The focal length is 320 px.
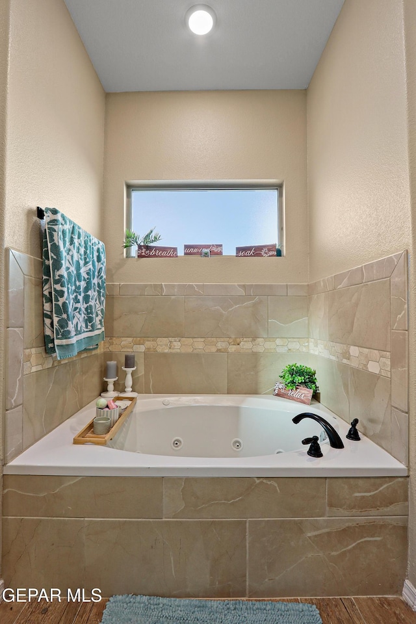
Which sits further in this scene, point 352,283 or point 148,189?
point 148,189

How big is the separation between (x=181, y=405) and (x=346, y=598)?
1.21 meters

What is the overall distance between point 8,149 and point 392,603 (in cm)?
222

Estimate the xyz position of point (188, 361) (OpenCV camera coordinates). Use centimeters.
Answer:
(-14, 35, 227)

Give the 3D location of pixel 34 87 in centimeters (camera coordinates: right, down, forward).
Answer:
(-76, -98, 139)

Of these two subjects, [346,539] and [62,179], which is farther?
[62,179]

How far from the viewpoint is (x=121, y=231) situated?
2354 millimetres

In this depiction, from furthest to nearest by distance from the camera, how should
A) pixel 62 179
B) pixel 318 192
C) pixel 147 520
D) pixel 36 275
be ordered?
pixel 318 192
pixel 62 179
pixel 36 275
pixel 147 520

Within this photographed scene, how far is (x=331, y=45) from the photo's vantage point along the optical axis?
1868 millimetres

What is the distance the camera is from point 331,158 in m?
1.88

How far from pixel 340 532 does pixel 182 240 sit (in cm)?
194

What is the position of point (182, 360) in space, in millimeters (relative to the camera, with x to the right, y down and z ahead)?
(-183, 345, 2275)

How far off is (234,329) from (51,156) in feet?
4.87

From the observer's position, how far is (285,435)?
1.90 metres

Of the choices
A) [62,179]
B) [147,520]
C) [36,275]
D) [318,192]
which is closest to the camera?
[147,520]

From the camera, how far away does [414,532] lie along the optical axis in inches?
45.7

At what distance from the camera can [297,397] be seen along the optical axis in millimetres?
2053

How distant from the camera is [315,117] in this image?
2.15 metres

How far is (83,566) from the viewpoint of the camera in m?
1.18

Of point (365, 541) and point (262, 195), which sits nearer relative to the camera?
point (365, 541)

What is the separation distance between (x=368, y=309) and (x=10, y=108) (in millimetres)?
1706

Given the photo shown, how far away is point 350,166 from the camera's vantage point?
5.41 feet

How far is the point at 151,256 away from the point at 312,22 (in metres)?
1.68
